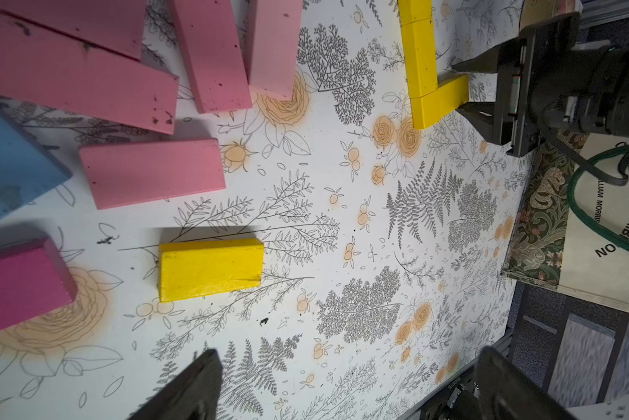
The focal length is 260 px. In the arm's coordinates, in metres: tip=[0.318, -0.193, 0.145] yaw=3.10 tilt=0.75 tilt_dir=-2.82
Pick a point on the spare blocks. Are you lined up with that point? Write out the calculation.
Spare blocks: pixel (151, 174)
Spot straight below the gripper: (239, 262)
Error right in the image ≈ -0.040 m
Error up in the image ≈ 0.058 m
Image right, in the arm's axes = (cos(yaw), sin(yaw)) = (cos(3.10), sin(3.10)) = (-0.999, 0.042)
Image up, in the arm's axes = (-sin(yaw), cos(yaw)) = (-0.042, -0.999)
Move = error right × image right + error up × image up = -0.040 × (-0.999, 0.042) + 0.058 × (-0.042, -0.999) = (0.038, -0.060) m
Target = tip + move = (0.318, -0.193) + (0.038, -0.060) = (0.356, -0.253) m
Distance to move = √(0.038² + (-0.060)²) = 0.071 m
Lined up (within 0.02 m)? 0.071 ≥ 0.02, so no
